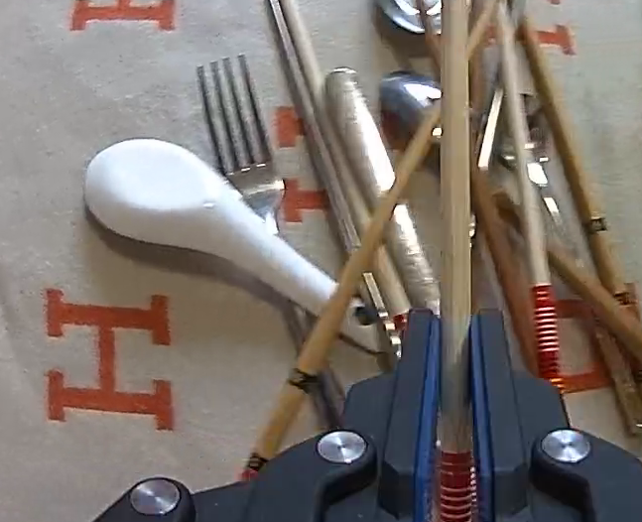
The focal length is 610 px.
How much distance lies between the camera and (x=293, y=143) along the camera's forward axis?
0.732 feet

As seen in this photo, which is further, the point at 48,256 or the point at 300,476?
the point at 48,256

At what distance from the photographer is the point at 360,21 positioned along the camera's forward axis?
0.238 m

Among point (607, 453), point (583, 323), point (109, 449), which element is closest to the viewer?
point (607, 453)

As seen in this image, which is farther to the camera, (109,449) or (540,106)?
(540,106)

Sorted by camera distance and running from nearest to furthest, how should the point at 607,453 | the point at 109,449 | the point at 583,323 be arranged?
1. the point at 607,453
2. the point at 109,449
3. the point at 583,323

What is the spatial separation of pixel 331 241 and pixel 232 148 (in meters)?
0.049

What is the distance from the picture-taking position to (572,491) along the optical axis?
0.240 ft

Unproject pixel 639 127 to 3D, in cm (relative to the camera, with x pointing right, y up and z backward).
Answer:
(13.9, 5.7, -23.7)

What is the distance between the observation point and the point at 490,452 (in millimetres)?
81

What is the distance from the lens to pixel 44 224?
20.8 centimetres

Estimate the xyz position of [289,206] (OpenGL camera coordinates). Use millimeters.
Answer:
(-11, 19, -218)

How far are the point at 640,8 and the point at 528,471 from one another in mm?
269

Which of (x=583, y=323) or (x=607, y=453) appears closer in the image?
(x=607, y=453)

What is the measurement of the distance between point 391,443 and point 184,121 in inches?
6.59

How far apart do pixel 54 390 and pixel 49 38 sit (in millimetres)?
138

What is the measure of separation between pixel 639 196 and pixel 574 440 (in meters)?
0.186

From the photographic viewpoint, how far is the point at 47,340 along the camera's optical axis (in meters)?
0.199

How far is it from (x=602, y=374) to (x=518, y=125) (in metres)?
0.100

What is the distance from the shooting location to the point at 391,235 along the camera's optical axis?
210 mm

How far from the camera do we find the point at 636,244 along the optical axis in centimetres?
22.4

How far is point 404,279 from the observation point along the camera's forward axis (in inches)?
8.12

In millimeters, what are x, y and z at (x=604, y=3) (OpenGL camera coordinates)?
(135, 124, -253)
